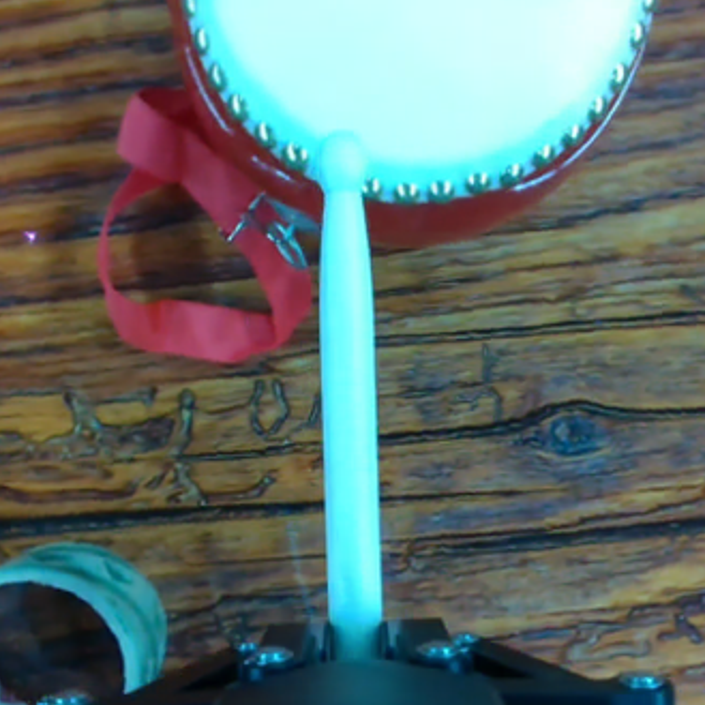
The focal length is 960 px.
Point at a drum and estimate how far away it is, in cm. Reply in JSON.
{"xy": [470, 80], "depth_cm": 33.4}
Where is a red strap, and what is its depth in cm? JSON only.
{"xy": [193, 331], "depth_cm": 45.4}
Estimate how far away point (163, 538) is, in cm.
46.8
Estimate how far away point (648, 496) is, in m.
0.462
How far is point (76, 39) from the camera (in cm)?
44.7
